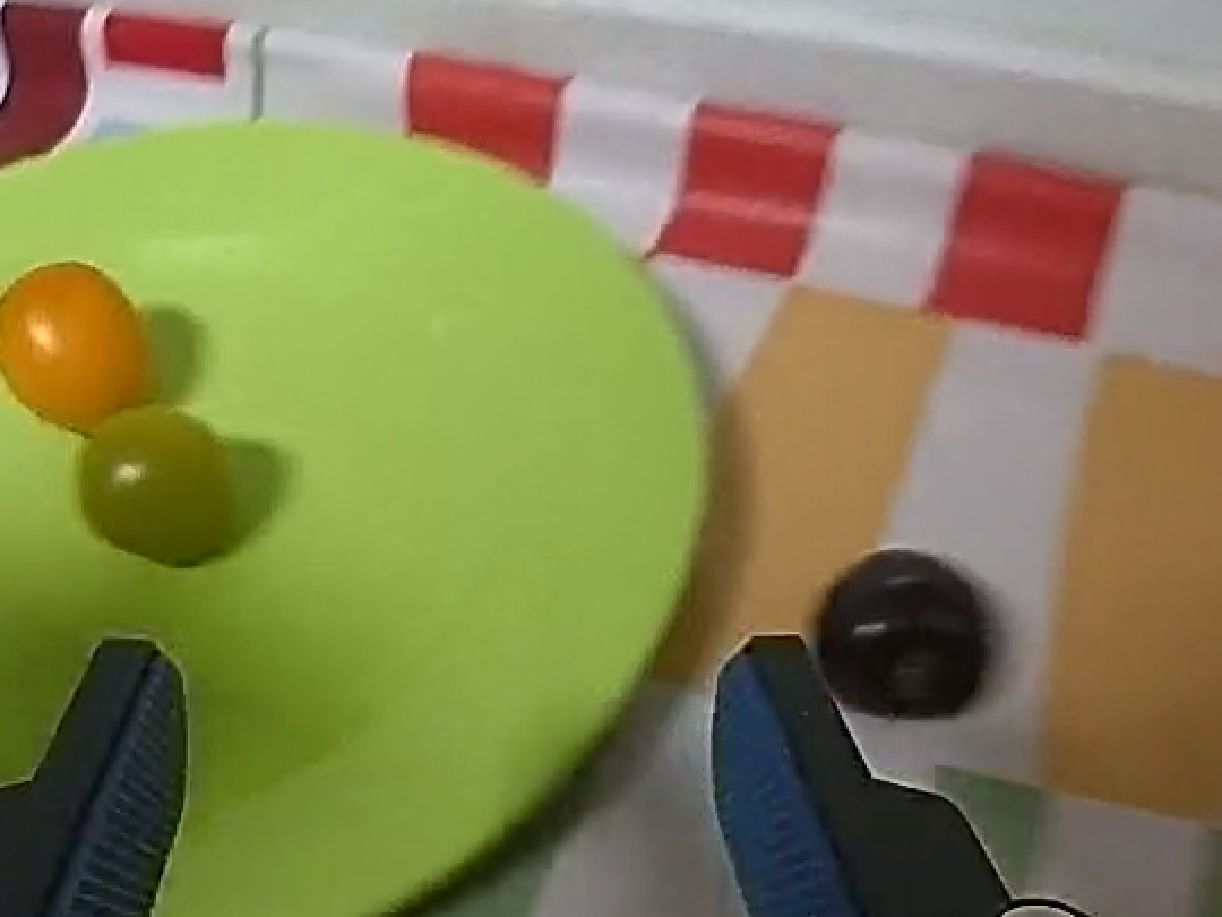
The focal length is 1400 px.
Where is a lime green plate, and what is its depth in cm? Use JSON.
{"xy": [428, 372], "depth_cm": 27.6}
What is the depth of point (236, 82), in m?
0.363
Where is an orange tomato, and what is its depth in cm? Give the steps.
Position in the image: (66, 336)
Opposite edges: (5, 383), (134, 308)
Size in the image = sqrt((134 - 5)^2 + (383 - 308)^2) = 149 px
True size ≈ 3.1 cm
Depth = focal length * true size / size in the image = 1400 * 3.1 / 149 = 29.1 cm
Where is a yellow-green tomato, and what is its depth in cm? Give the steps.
Position in the image: (157, 483)
Opposite edges: (126, 413), (192, 567)
Size in the image = sqrt((192 - 126)^2 + (567 - 413)^2) = 168 px
True size ≈ 3.0 cm
Depth = focal length * true size / size in the image = 1400 * 3.0 / 168 = 25.0 cm
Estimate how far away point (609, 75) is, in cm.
32.3
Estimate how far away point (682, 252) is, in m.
0.311
